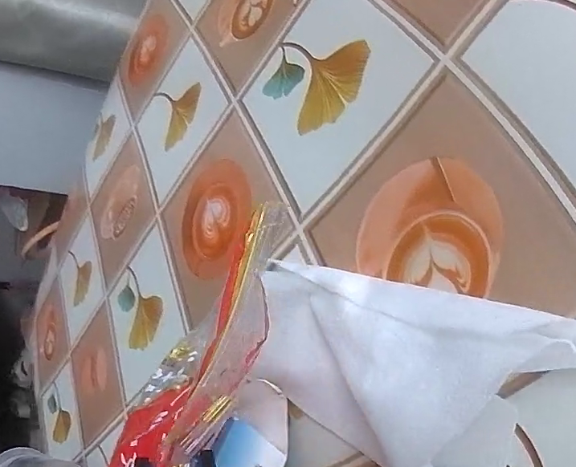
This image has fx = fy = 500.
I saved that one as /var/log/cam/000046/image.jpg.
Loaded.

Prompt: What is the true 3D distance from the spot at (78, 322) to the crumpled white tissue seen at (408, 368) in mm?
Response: roughly 337 mm

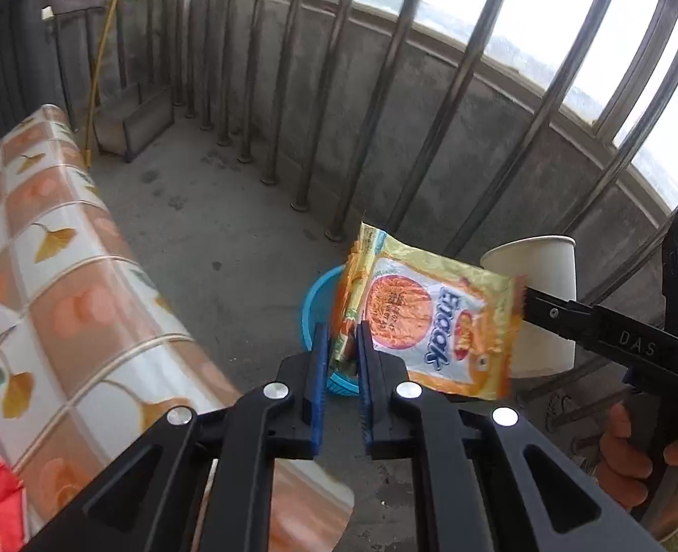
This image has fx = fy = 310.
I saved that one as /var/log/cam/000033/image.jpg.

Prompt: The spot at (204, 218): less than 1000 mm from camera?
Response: yes

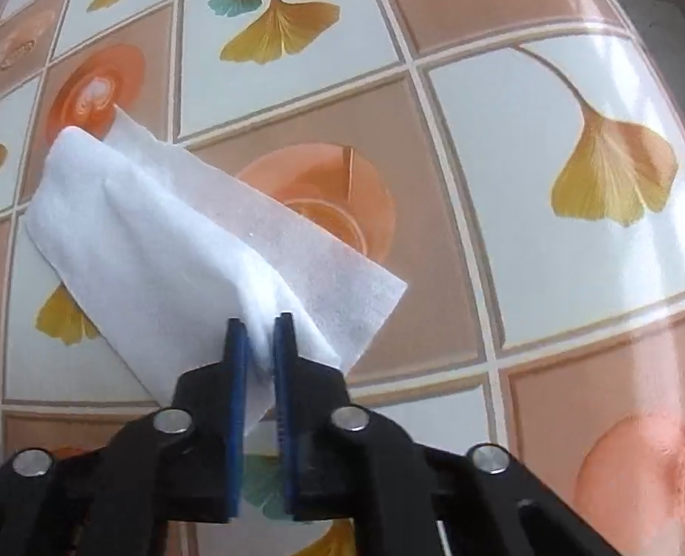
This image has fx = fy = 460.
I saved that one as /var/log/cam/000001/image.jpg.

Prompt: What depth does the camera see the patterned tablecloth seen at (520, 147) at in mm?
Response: I'd estimate 123 mm.

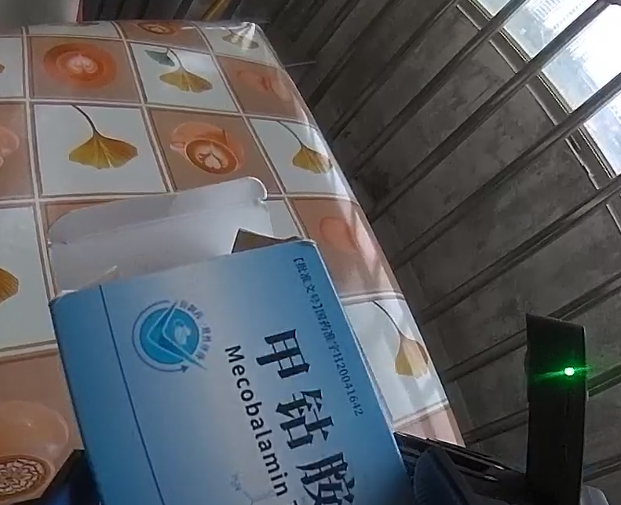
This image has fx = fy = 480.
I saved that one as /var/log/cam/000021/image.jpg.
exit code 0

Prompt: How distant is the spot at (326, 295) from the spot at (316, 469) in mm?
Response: My estimate is 42 mm.

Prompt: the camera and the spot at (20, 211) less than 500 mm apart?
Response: yes

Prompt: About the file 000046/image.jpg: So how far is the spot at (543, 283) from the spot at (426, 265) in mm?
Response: Roughly 42 mm.

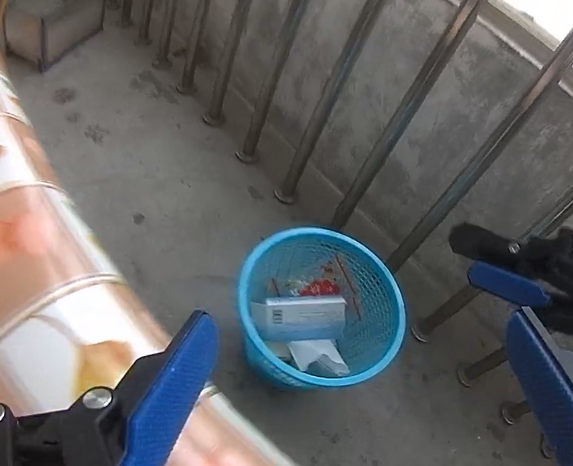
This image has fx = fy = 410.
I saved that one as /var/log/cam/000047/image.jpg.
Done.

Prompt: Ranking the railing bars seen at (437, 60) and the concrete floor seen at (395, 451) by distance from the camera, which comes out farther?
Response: The concrete floor is the farther one.

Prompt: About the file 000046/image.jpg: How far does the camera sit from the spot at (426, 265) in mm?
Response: That's 159 mm.

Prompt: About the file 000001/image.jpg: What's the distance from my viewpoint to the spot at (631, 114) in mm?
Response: Somewhere near 116 mm.

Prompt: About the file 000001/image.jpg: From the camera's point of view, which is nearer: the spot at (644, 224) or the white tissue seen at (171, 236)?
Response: The spot at (644, 224) sits closer.

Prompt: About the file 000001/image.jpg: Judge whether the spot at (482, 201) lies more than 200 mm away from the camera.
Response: no

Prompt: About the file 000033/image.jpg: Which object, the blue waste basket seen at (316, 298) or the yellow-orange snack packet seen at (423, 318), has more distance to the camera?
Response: I'd go with the blue waste basket.

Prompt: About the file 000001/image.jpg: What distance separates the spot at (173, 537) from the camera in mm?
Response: Roughly 123 mm.

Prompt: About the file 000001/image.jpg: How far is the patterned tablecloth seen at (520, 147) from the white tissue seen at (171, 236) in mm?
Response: approx 111 mm

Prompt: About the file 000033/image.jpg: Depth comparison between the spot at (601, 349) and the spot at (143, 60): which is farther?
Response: The spot at (143, 60).

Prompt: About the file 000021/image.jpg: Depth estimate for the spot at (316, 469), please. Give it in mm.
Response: Around 98 mm.

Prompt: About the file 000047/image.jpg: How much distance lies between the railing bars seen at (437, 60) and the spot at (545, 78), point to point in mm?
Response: They're about 172 mm apart.

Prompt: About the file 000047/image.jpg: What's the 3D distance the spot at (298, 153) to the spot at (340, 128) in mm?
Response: approx 132 mm

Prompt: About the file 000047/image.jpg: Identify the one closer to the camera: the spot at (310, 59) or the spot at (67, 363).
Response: The spot at (67, 363) is in front.

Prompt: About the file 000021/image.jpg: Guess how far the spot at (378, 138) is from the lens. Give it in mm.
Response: Roughly 1267 mm from the viewpoint.

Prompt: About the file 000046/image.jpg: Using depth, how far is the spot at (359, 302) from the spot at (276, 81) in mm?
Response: That's roughly 128 mm.

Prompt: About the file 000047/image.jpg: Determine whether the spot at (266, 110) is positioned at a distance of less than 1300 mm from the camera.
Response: yes

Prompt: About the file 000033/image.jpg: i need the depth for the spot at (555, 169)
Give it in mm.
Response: Close to 508 mm.

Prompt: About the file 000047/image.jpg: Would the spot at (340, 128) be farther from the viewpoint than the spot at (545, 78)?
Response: yes

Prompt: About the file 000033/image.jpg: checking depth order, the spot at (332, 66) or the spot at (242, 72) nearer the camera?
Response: Closer: the spot at (332, 66)

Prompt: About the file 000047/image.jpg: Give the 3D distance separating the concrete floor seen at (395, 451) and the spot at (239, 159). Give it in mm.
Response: Roughly 745 mm in a straight line.

